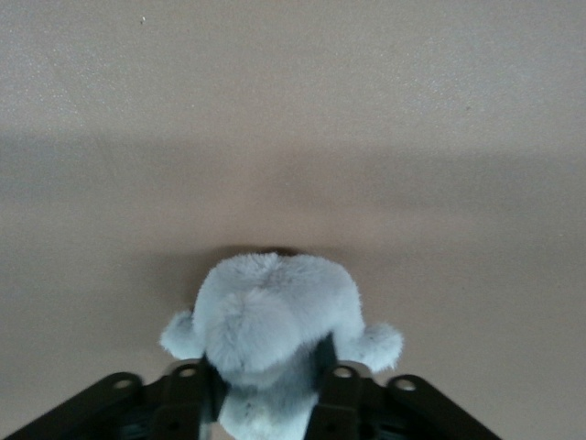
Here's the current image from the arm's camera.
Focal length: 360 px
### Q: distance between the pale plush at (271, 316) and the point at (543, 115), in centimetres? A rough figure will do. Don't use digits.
seventeen centimetres

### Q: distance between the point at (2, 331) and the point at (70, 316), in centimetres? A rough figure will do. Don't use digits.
three centimetres

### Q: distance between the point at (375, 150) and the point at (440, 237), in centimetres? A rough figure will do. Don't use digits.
six centimetres

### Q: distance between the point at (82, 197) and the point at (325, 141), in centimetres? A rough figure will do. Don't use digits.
twelve centimetres

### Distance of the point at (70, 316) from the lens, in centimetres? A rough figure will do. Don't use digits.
eighteen centimetres

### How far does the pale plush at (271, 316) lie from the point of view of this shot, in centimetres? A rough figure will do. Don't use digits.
thirteen centimetres

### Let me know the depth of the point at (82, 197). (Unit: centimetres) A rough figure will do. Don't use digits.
seventeen centimetres

